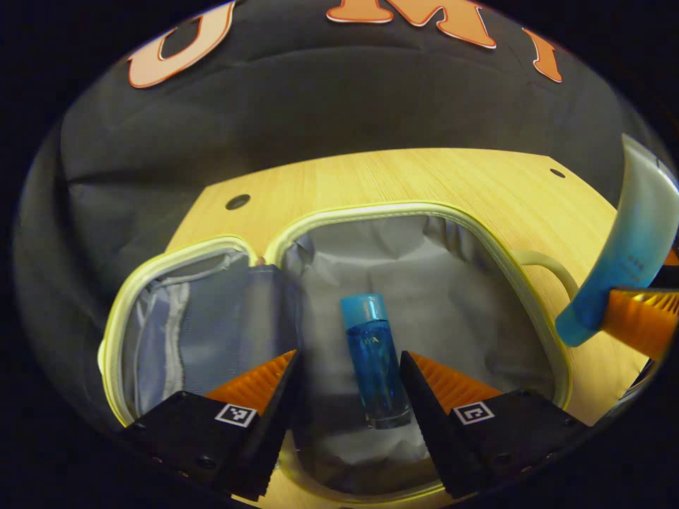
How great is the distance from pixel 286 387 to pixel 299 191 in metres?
0.42

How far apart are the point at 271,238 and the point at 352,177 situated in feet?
0.76

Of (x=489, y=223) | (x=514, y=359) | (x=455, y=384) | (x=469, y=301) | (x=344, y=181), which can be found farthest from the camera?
(x=344, y=181)

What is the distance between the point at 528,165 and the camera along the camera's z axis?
0.44m

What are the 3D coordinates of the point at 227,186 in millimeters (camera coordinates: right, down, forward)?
(-298, -205, 524)

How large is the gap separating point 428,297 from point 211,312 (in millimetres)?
236

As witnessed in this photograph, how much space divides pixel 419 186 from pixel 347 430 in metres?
0.44

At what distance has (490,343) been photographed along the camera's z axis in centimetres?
16.0

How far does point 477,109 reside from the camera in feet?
1.24

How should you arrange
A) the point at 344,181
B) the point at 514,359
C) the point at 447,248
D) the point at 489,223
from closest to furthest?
the point at 514,359
the point at 447,248
the point at 489,223
the point at 344,181

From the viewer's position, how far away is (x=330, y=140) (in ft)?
1.52

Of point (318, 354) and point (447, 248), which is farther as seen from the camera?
point (447, 248)

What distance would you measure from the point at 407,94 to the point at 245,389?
0.57 metres

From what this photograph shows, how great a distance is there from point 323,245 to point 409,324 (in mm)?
140

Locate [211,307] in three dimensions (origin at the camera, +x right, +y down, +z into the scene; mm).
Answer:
(-145, 67, 220)

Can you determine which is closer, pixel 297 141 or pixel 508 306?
pixel 508 306

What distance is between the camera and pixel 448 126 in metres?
0.44

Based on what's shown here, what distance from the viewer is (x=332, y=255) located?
27.7cm

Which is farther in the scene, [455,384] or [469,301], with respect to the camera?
[469,301]

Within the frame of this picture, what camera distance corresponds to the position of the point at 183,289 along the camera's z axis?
0.799ft

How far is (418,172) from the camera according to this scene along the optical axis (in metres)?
0.44

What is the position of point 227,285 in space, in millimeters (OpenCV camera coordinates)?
(-129, 40, 235)

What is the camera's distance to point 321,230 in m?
0.26
